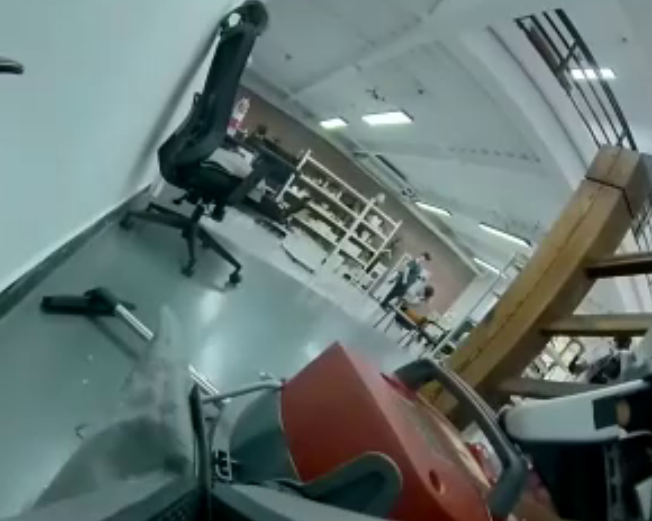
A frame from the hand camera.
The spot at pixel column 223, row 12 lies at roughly 125 centimetres from the camera.
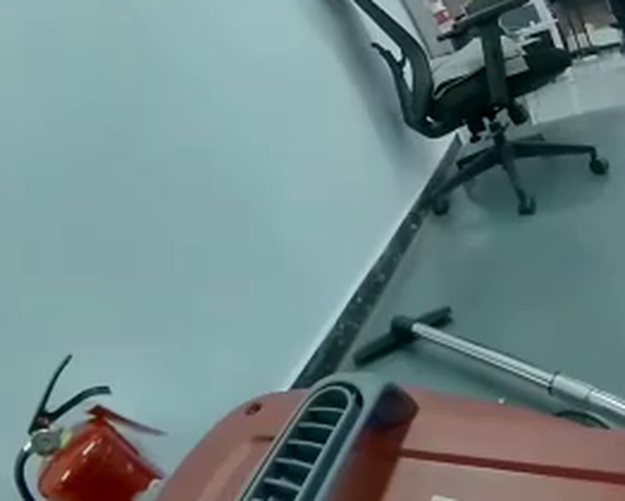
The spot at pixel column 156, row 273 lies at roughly 58 centimetres from the camera.
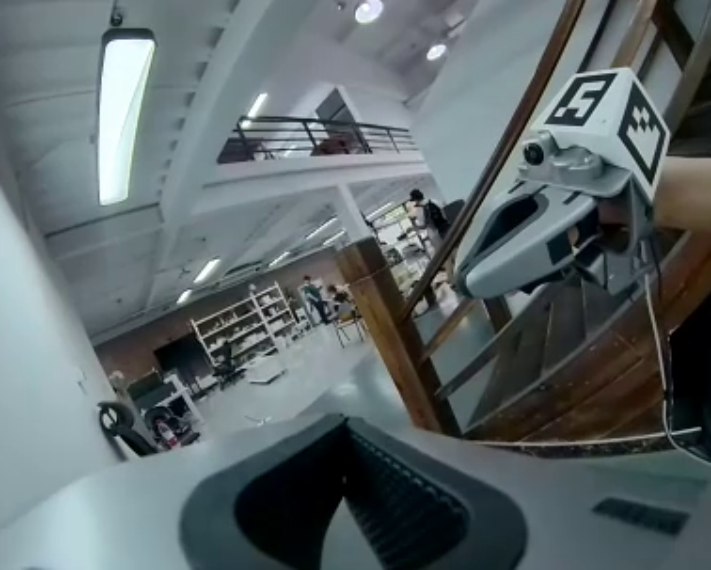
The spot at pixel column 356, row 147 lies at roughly 524 centimetres from the camera.
